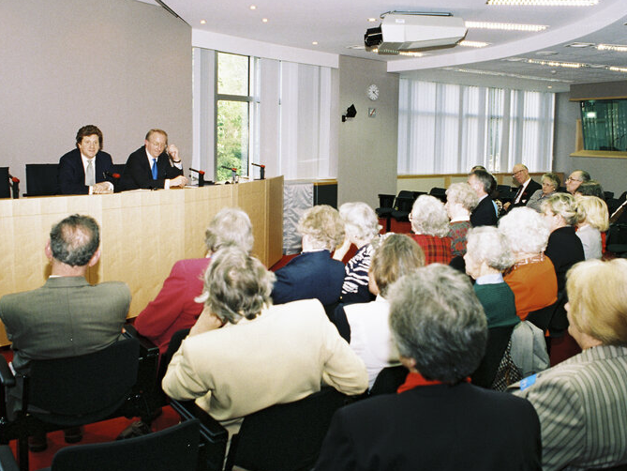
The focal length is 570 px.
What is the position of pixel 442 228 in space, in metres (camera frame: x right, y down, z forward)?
(1.04, -0.06, 4.55)

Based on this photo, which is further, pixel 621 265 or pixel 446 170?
pixel 446 170

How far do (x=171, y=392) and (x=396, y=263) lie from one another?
47.3 inches

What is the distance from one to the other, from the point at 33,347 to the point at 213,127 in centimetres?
778

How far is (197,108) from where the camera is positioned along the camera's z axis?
9.76 meters

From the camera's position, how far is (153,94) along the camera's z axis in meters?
8.53

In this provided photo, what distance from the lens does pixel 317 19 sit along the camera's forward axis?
8.53 metres

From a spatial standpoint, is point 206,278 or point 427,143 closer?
point 206,278

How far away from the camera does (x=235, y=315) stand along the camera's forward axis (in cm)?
216

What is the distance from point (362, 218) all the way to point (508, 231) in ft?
3.35

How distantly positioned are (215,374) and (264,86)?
31.1ft

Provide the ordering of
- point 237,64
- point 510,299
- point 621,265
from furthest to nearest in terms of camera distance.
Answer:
point 237,64
point 510,299
point 621,265

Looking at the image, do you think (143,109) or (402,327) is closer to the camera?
(402,327)

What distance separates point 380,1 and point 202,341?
6408 millimetres

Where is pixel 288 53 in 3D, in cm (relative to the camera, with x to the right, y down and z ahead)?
(-49, -350, 1104)

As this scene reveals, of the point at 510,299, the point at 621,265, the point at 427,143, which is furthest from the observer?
the point at 427,143

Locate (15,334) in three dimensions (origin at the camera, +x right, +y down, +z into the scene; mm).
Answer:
(-1400, 465, 2712)

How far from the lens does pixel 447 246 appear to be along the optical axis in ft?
14.9

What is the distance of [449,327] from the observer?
1.47 m

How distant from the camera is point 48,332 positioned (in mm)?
2711

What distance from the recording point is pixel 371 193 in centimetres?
1322

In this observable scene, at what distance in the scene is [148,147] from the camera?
632 cm

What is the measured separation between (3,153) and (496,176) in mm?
13469
